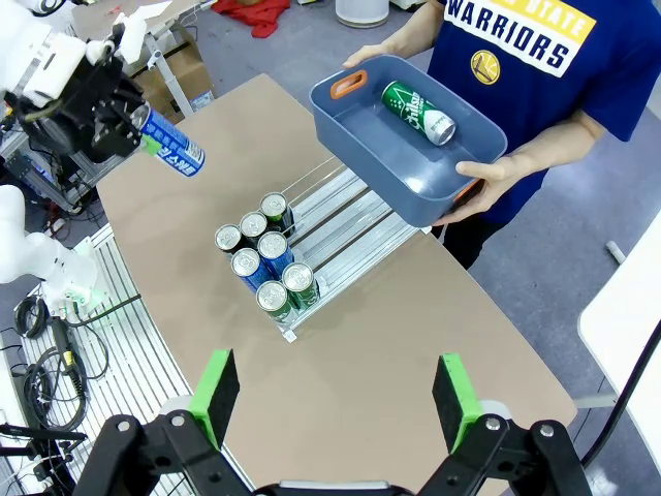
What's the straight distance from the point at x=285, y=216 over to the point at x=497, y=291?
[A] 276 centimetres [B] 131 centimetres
[B] 131 centimetres
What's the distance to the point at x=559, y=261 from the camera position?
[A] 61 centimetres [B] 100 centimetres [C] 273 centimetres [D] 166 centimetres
[D] 166 centimetres
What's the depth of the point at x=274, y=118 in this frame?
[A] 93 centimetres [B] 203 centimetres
[A] 93 centimetres
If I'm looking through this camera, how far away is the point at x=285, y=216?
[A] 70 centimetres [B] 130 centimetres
[A] 70 centimetres
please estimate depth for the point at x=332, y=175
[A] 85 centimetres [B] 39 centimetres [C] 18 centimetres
[A] 85 centimetres
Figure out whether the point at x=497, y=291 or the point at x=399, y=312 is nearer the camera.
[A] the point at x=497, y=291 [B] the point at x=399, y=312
[B] the point at x=399, y=312
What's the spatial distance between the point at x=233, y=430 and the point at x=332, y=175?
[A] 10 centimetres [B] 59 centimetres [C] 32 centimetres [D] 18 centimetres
[B] 59 centimetres
